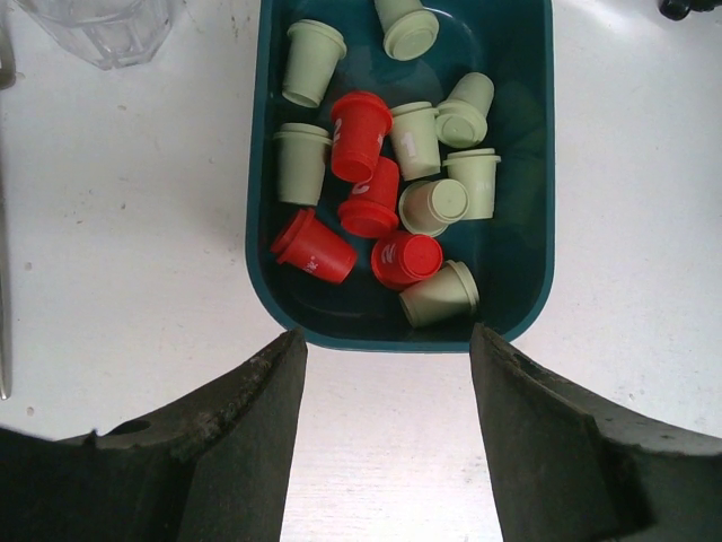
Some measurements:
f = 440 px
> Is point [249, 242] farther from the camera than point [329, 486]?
No.
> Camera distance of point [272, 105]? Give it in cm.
~24.5 centimetres.
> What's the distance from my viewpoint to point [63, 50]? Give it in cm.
~26.1 centimetres.
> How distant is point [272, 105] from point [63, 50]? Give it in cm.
~13.5 centimetres.
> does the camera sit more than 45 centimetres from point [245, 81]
No.
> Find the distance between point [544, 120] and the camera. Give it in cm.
~25.2 centimetres.
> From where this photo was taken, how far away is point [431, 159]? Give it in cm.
~27.2 centimetres.
